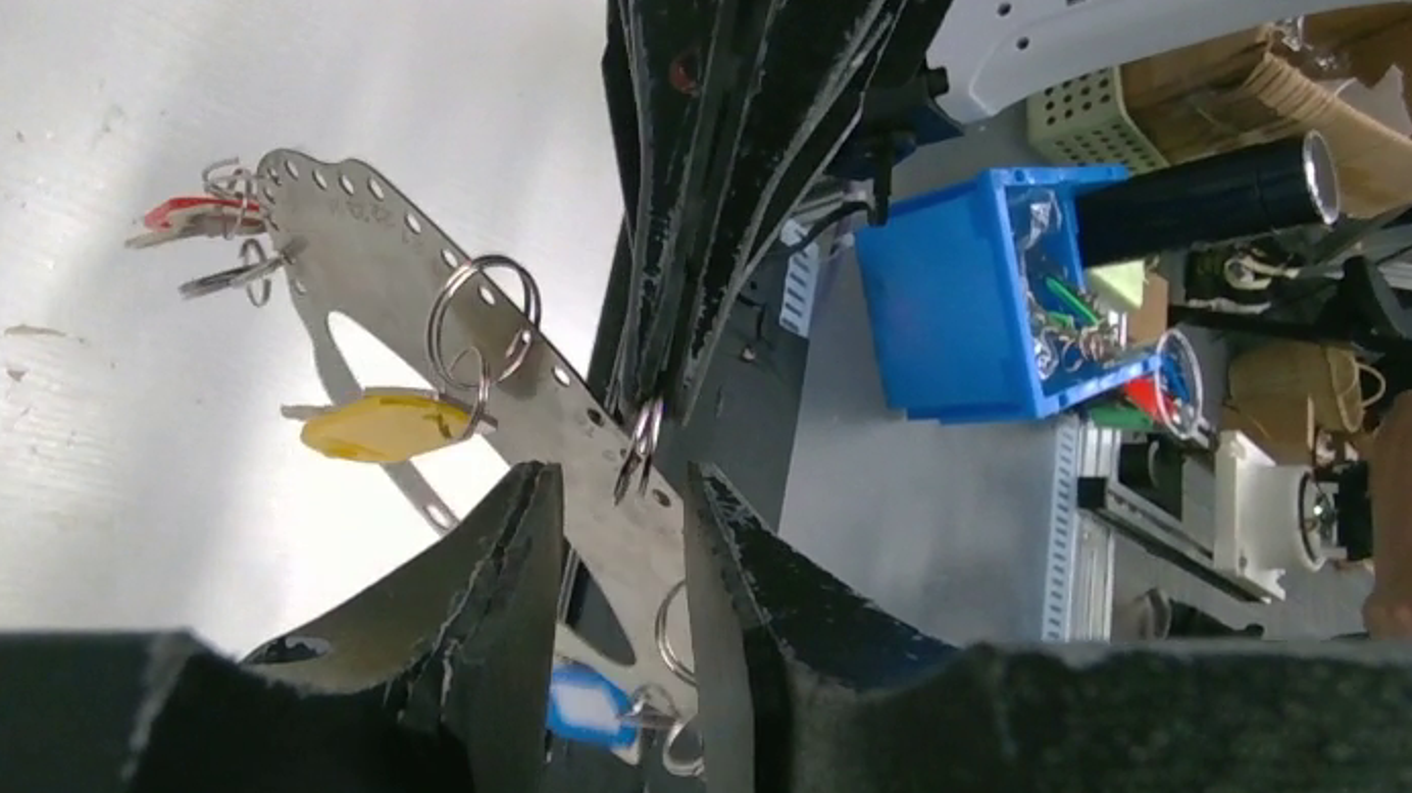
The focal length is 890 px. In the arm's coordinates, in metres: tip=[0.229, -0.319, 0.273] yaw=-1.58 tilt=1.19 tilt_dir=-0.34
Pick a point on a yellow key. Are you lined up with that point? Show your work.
Yellow key: pixel (392, 425)
Going straight down, the gripper lands at: (220, 515)
Gap right in the image: about -0.019 m (measured parallel to the ground, though from here the point appears right of the landing spot)
Gap up in the image: about 0.013 m
Image right, in the arm's axes = (cos(yaw), sin(yaw)) = (cos(-1.58), sin(-1.58)) = (-0.009, -1.000)
Image up, in the arm's axes = (-sin(yaw), cos(yaw)) = (1.000, -0.009)
Move = gap right * image right + gap up * image up = -0.019 * (-0.009, -1.000) + 0.013 * (1.000, -0.009) = (0.013, 0.019) m
New position = tip + move = (0.229, -0.319) + (0.013, 0.019) = (0.242, -0.300) m
Distance to move = sqrt(0.013^2 + 0.019^2) = 0.023 m
Lined up (within 0.02 m)? 0.023 >= 0.02, so no
